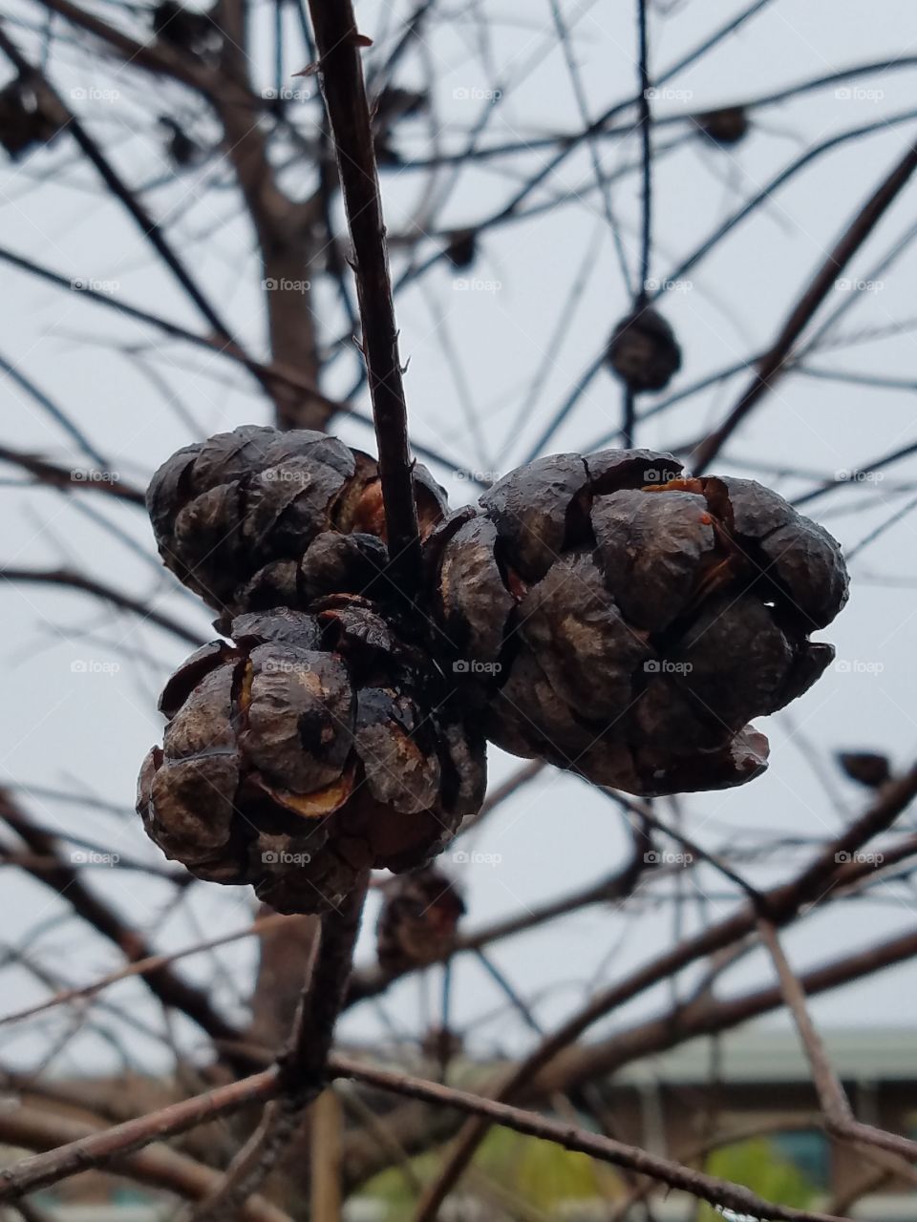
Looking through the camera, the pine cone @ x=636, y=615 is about 18.4 cm away.
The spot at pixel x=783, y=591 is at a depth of 18.3 cm.
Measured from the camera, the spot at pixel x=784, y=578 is 18.2 cm away.
